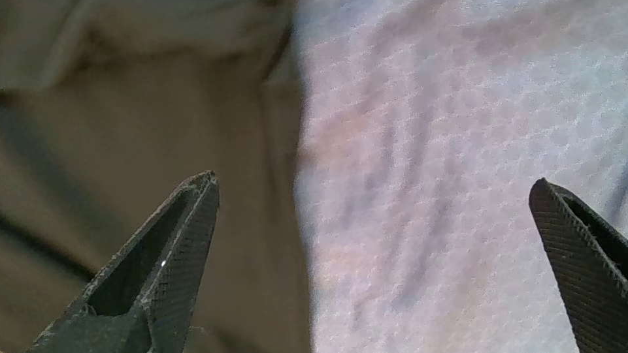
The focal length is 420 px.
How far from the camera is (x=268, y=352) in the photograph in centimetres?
24.2

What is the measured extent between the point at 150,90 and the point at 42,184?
3.07 inches

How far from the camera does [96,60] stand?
0.169 m

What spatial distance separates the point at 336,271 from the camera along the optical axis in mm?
203

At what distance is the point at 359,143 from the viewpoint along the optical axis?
16.8cm

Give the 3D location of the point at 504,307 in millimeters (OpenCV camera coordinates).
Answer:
(86, 60, 184)

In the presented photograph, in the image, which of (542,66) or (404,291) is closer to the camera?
(542,66)

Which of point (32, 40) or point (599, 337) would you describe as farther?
point (32, 40)

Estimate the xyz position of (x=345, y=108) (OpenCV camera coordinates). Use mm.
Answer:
(12, -26, 161)

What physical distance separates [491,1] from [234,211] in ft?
0.432

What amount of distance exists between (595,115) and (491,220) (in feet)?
0.178

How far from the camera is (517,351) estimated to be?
19.3 cm

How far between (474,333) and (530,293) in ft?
0.120

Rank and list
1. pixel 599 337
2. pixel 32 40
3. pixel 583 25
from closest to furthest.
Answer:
pixel 599 337 → pixel 583 25 → pixel 32 40

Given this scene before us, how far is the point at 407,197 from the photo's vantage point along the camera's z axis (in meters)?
0.175

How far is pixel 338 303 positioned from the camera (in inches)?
8.44

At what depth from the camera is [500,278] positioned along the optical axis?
0.585 feet

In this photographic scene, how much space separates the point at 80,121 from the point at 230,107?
0.069 metres

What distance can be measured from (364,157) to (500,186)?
5.5 cm

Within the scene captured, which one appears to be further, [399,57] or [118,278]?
[399,57]

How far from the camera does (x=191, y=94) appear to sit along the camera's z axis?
171mm

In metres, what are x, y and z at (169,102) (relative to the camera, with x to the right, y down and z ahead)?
(-0.058, -0.030, 0.175)

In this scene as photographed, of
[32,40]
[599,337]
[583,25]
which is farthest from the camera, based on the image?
[32,40]
